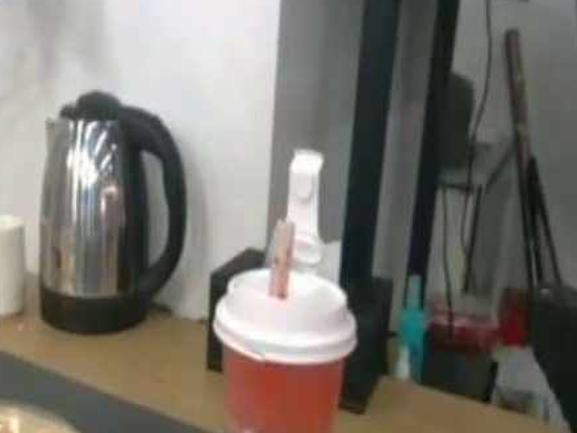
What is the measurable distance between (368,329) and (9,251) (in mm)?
479

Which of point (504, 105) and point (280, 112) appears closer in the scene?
point (280, 112)

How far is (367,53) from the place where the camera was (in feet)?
2.96

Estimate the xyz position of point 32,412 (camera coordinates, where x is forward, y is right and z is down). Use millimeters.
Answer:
(494, -210, 120)

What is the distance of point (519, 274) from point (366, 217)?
223.3 cm

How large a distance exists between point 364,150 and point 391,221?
0.36 metres

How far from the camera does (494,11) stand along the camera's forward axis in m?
2.85

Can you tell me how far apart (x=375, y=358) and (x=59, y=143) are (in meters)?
0.45

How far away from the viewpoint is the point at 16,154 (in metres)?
1.02

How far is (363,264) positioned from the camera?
96.5 centimetres

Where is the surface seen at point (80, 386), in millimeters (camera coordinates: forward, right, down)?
(703, -239, 146)

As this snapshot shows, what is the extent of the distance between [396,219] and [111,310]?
0.66 metres

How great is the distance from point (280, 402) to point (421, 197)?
1115 mm

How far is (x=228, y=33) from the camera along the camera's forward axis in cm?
85.3

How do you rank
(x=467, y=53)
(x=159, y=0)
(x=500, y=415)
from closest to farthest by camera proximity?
(x=500, y=415)
(x=159, y=0)
(x=467, y=53)

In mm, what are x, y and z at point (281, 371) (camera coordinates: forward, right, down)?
(367, -5, 67)

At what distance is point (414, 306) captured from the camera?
3.693 ft

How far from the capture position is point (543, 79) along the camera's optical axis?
2.87 meters

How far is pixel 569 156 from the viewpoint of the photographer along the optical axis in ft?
9.47

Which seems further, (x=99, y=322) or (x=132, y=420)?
(x=99, y=322)

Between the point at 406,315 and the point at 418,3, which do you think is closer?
the point at 406,315

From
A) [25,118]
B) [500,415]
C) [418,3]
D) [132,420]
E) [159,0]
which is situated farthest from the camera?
[418,3]

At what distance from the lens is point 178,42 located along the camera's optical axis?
0.88m
